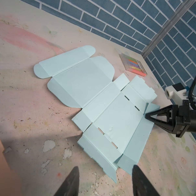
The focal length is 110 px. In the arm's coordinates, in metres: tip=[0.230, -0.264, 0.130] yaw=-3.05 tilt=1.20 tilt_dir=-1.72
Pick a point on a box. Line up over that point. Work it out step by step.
Box: at (105, 108)
Where the gripper would land: (62, 184)
Offset right in the image ≈ 0.074 m
Offset up in the image ≈ 0.163 m
Image right, in the arm's axes = (cos(yaw), sin(yaw)) = (cos(-3.05), sin(-3.05)) = (-0.996, -0.091)
Image up, in the arm's axes = (-sin(yaw), cos(yaw)) = (0.091, -0.996)
Move = offset right * image right + offset up * image up = 0.074 * (-0.996, -0.091) + 0.163 * (0.091, -0.996) = (-0.059, -0.169) m
New position = tip + move = (0.230, -0.264) + (-0.059, -0.169) = (0.171, -0.433) m
Distance to move = sqrt((-0.059)^2 + (-0.169)^2) = 0.179 m
Lined up before the move (within 0.02 m)? 0.179 >= 0.02, so no
